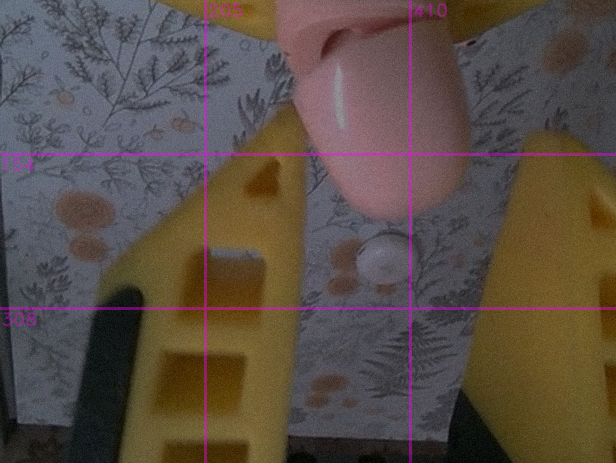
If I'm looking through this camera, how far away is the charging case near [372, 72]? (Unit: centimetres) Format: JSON {"result_cm": 6.3}
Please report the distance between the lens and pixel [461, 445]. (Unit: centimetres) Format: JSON {"result_cm": 12.8}
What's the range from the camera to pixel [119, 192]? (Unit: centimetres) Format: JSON {"result_cm": 41.6}
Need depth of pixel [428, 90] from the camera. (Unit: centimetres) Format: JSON {"result_cm": 6.6}
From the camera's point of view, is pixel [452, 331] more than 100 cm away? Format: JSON {"result": false}
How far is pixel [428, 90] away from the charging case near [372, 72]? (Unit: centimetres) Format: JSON {"result_cm": 0.7}
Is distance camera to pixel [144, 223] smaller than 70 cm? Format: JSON {"result": true}
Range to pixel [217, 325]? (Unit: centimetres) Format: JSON {"result_cm": 7.7}
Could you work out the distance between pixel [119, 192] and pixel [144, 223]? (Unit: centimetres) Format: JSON {"result_cm": 3.4}
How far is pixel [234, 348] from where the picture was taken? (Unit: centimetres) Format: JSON {"result_cm": 7.7}
